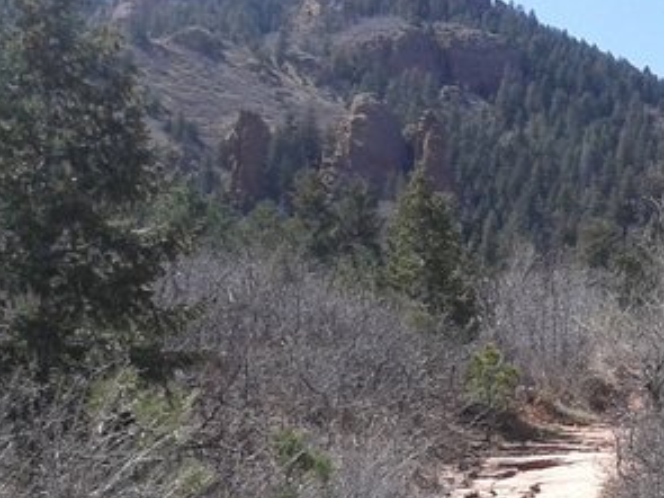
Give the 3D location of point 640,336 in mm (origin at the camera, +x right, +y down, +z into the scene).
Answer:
(5069, 1433, 20502)

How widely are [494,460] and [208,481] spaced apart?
37.9 feet

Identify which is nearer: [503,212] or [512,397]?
[512,397]

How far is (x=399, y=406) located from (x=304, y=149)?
5439cm

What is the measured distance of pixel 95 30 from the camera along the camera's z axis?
29.7 ft

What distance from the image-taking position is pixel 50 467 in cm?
611

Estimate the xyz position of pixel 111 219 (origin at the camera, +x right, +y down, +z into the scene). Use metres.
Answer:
(-1.43, -0.18, 8.63)

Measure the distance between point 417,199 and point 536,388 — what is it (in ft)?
14.5

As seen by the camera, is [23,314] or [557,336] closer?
[23,314]

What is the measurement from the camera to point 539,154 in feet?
226

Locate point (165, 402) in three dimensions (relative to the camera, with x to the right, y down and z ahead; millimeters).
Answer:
(-984, 919, 7737)

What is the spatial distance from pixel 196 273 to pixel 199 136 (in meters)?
50.7

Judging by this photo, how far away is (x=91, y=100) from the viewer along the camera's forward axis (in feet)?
28.9

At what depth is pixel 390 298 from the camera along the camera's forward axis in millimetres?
22422

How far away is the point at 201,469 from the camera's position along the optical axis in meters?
6.74

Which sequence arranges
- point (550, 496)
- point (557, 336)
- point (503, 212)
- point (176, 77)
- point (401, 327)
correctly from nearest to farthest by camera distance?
point (550, 496) → point (401, 327) → point (557, 336) → point (503, 212) → point (176, 77)

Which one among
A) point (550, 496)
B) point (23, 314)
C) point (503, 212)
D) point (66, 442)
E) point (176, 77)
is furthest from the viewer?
point (176, 77)

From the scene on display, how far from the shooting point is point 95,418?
265 inches

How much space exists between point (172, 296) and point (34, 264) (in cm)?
884

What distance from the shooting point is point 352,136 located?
69719mm

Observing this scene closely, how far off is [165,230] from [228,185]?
5271 cm

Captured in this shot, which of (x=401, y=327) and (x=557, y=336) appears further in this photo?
(x=557, y=336)

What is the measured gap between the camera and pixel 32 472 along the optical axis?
668cm
